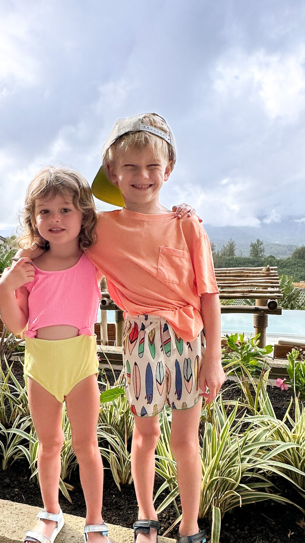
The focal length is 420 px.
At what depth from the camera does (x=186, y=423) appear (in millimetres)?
1061

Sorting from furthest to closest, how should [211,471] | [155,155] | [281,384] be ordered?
[281,384]
[211,471]
[155,155]

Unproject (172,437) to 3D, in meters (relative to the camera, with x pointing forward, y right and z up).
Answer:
(1.08, 0.05, -0.43)

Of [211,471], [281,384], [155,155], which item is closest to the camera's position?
[155,155]

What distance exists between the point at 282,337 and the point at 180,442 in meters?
5.82

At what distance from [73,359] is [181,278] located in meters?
0.35

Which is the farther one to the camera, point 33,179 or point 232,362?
point 232,362

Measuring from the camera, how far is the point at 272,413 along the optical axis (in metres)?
1.69

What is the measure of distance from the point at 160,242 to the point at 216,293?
20cm

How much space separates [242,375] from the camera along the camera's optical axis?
2.29 meters

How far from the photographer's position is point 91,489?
1128 millimetres

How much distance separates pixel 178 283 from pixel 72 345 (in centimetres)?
32

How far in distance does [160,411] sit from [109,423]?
0.68 m

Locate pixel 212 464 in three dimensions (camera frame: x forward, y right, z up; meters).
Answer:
(1.30, 0.19, -0.61)

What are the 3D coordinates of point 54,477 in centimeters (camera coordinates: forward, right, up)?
(117, -28, -60)

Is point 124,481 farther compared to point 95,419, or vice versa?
point 124,481

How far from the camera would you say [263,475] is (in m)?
1.48

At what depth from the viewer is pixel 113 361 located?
8.81ft

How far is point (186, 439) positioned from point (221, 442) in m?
0.34

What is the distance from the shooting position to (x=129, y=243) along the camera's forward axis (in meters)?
1.08

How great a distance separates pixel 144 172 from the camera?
3.43ft

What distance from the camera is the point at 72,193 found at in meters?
1.06

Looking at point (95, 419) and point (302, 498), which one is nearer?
point (95, 419)
